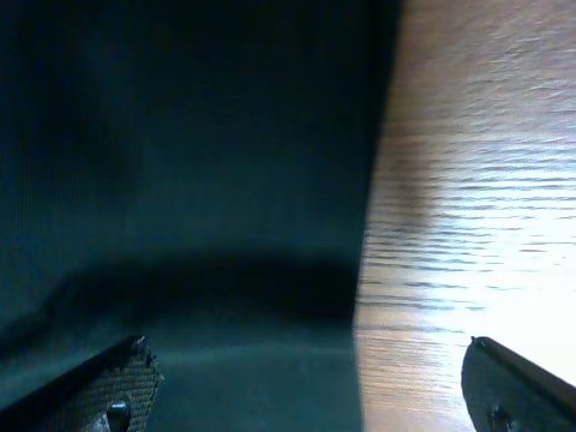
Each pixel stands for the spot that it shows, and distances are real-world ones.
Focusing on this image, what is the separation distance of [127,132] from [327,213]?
0.063m

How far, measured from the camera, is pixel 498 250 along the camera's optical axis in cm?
11.1

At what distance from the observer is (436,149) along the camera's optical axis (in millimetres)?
102

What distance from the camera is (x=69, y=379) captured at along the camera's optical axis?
7.1 cm

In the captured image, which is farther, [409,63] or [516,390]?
[409,63]

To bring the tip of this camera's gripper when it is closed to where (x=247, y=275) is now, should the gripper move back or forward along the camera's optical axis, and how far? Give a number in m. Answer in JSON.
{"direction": "forward", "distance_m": 0.037}

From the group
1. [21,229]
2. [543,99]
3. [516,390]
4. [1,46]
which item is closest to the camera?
[516,390]

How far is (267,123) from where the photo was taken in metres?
0.107

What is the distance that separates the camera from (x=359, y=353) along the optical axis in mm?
141

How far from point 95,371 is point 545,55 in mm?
117

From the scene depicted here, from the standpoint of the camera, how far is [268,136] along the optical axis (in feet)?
0.357

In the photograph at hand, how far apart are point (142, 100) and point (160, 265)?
5.6 cm

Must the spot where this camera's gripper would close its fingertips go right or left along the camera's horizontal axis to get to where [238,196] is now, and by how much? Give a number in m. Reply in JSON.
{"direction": "left", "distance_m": 0.020}

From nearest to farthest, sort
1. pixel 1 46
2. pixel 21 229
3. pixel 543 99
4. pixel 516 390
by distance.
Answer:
pixel 516 390 < pixel 543 99 < pixel 1 46 < pixel 21 229

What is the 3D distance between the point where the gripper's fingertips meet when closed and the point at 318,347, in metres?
0.049

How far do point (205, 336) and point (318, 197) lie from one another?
2.85 inches

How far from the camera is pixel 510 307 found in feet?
0.391

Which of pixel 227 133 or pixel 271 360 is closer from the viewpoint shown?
pixel 227 133

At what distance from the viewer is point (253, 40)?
98 millimetres

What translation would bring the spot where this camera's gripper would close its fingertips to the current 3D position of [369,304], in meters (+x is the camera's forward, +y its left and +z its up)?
(0.035, -0.022, 0.005)

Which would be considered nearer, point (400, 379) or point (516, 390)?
point (516, 390)

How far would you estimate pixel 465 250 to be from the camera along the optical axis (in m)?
0.113

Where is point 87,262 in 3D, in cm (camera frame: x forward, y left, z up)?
(14.2, 7.1, -1.6)

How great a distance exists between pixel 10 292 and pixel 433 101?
0.551 ft

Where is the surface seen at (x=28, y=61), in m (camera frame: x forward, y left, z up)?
(0.112, 0.073, 0.043)

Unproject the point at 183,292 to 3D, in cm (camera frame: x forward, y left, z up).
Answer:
(14.0, 3.7, -2.7)
